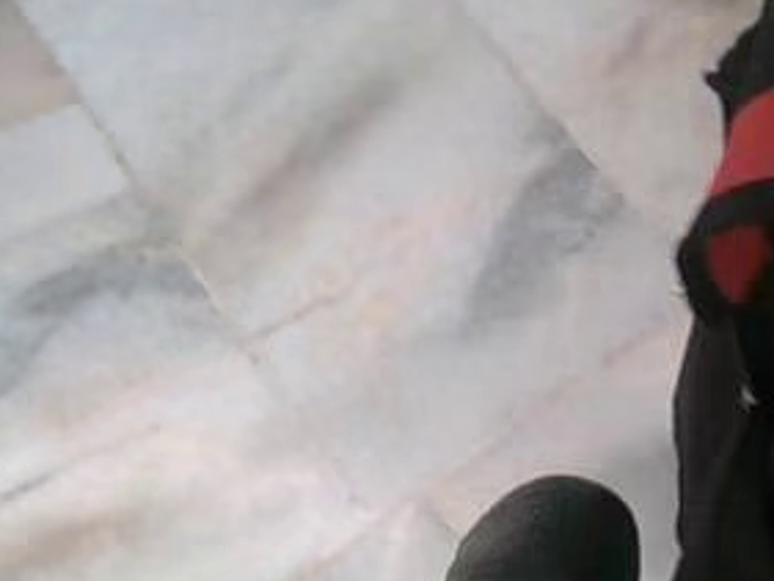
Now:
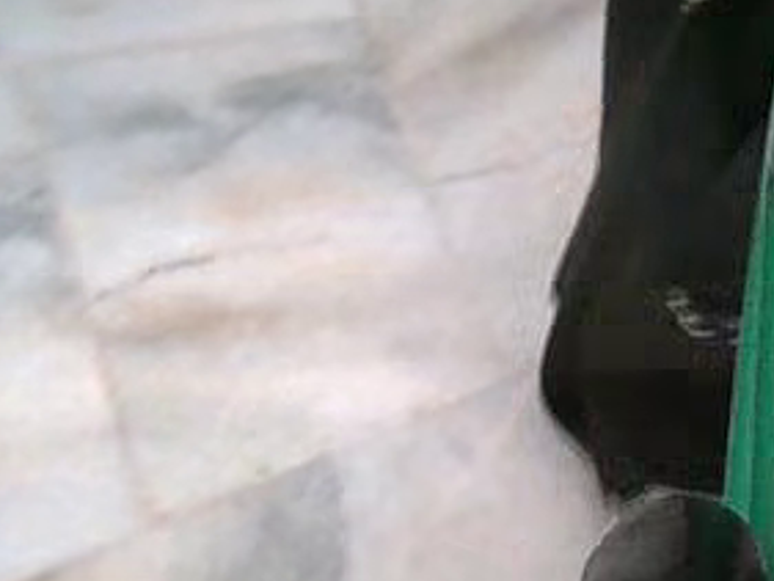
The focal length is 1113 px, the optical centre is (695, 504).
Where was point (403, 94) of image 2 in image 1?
[200, 256]
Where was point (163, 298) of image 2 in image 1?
[9, 532]
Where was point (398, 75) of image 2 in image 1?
[189, 238]
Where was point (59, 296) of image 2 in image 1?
out of view
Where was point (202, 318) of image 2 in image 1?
[54, 541]
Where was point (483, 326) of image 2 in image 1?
[341, 470]
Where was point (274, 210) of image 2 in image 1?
[98, 410]
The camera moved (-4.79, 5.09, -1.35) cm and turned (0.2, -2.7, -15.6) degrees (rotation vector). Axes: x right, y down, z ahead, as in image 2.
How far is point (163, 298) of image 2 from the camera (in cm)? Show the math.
Same point in image 1: (9, 532)
Lens distortion: too large to triangulate
Depth: about 86.6 cm
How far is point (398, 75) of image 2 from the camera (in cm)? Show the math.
Same point in image 1: (189, 238)
Lens distortion: small
Corrected for the turn = (189, 238) rotated by (-0.2, 2.7, 15.6) degrees = (338, 130)
Shift in x = 338 - 398 = -60 px
Pixels from centre = 338 - 695 = -357 px
Depth = (focal length * move right - pixels from centre * move ahead) / shift = (1113 * (-4.79) - (-357) * (-1.35)) / (-60) = (-5331.27 - 481.95) / (-60) = -5813.22 / (-60) = 96.9 cm
